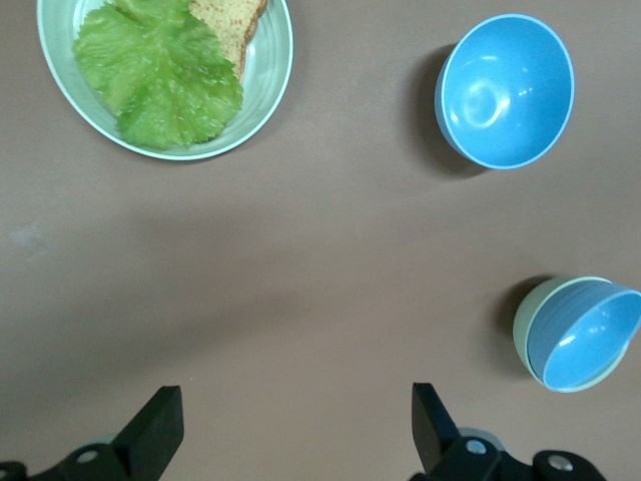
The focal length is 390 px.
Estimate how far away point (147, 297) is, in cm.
38.2
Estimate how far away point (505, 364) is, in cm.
47.4
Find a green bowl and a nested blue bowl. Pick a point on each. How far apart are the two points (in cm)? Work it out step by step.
Green bowl: at (521, 323), depth ≈ 42.2 cm
Nested blue bowl: at (584, 338), depth ≈ 45.4 cm
Difference across the image ≈ 9.4 cm
Depth difference = 45.4 - 42.2 = 3.2 cm
Total distance = sqrt(difference across the image^2 + depth difference^2) = sqrt(9.4^2 + 3.2^2) = 9.9 cm
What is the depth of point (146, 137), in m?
0.325
